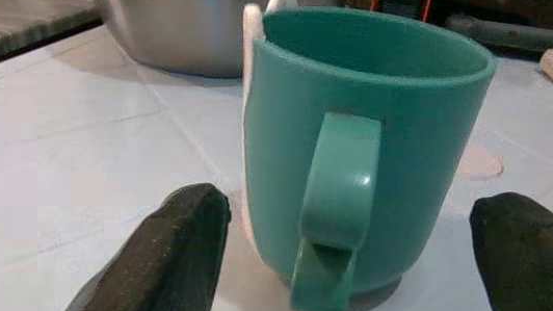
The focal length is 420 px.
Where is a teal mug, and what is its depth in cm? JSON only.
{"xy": [362, 101], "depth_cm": 10.5}
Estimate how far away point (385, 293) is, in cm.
17.1
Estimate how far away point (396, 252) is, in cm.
14.1
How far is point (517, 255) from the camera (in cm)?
8.0
